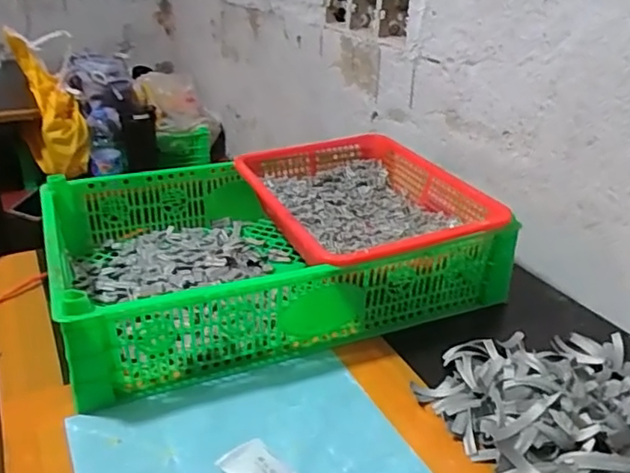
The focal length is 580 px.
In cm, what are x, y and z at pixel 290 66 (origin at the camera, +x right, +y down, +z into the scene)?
(-5.1, -35.9, 123.0)

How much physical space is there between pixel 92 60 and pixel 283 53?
54.8 cm

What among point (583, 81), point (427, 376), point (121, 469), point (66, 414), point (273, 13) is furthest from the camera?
point (273, 13)

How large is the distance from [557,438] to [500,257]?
226mm

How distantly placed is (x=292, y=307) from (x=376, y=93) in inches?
20.77

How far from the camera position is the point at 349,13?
1023 millimetres

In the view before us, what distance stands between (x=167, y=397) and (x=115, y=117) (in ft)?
3.285

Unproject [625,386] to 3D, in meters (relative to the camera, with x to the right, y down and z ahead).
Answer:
(0.286, 0.138, 0.536)

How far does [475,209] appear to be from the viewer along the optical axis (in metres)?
0.670

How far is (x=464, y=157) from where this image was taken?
816 millimetres

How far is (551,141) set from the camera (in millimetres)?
682

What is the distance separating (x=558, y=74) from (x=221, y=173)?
414 mm

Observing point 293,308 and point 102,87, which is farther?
point 102,87

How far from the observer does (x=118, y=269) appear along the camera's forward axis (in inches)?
25.78

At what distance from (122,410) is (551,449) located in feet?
1.156

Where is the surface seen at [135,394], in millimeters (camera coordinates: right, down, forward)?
(-159, 139, 515)

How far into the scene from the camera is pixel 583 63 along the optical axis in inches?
24.63

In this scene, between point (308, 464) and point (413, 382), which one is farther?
point (413, 382)

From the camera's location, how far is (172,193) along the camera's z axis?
0.735m

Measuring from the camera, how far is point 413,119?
2.946ft

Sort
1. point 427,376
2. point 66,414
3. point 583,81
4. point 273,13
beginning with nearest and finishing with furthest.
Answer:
point 66,414 < point 427,376 < point 583,81 < point 273,13

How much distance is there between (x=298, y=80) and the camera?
3.964 feet

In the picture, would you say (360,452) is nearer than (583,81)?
Yes
